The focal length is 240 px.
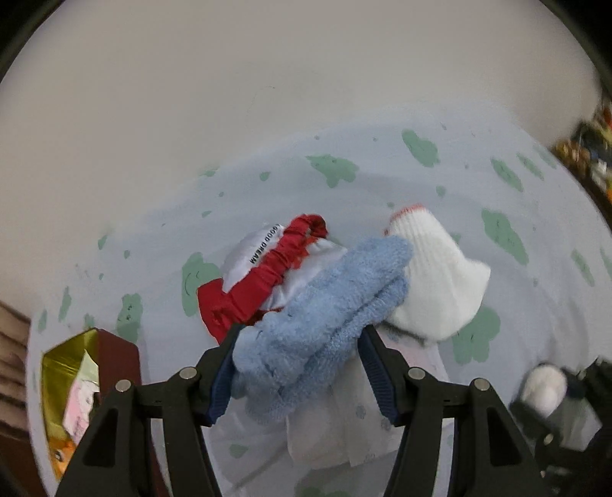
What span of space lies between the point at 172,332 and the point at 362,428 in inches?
6.74

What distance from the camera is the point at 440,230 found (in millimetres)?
140

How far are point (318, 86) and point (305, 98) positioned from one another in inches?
0.88

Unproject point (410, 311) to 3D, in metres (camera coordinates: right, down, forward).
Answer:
(0.066, 0.029, 0.129)

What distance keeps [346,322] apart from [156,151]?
285 millimetres

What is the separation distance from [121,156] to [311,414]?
13.01 inches

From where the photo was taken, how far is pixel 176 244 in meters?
0.231

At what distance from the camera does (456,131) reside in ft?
0.823

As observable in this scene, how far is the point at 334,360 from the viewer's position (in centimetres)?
10.0

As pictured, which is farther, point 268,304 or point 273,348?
point 268,304

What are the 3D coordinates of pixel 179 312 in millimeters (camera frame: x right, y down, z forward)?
(-112, 44, 191)

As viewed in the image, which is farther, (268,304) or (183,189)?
(183,189)

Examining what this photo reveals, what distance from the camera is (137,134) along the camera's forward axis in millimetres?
197

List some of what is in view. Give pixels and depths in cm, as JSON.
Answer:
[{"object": "red-and-white satin cap", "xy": [268, 268], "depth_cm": 16.0}, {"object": "dark red toffee box", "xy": [120, 360], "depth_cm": 14.8}, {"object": "flowered tissue pack", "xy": [344, 428], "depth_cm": 10.2}, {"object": "white sock", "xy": [432, 275], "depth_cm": 13.0}, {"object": "folded blue towel", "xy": [325, 310], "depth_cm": 9.9}]

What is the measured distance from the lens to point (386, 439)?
0.309 feet

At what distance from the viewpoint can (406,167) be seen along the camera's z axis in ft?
0.741

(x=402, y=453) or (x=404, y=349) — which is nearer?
(x=402, y=453)

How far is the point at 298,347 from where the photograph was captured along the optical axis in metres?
0.092
